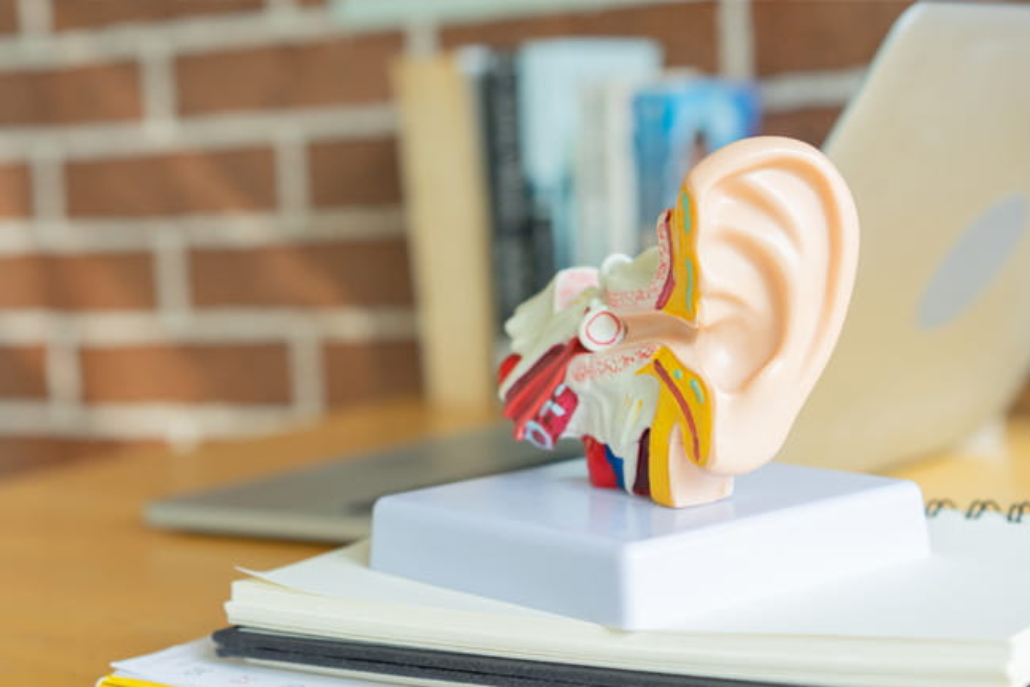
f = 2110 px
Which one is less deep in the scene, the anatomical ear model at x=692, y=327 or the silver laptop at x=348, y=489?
The anatomical ear model.

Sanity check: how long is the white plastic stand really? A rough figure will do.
18 centimetres.

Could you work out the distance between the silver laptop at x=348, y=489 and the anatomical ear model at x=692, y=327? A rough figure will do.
31 centimetres.

